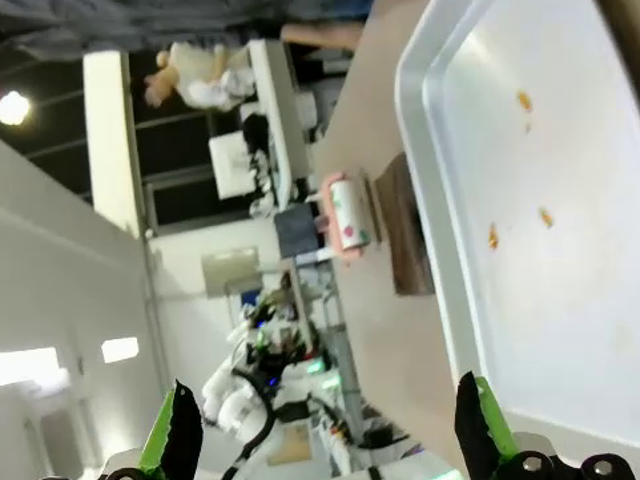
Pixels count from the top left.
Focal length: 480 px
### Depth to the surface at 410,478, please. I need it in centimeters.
92.3

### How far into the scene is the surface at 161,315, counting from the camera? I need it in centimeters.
560.9

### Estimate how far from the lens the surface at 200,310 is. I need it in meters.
5.686

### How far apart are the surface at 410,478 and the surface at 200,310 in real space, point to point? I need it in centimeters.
504.6

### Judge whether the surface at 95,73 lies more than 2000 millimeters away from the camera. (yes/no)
Yes.

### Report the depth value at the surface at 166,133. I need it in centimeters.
563.7

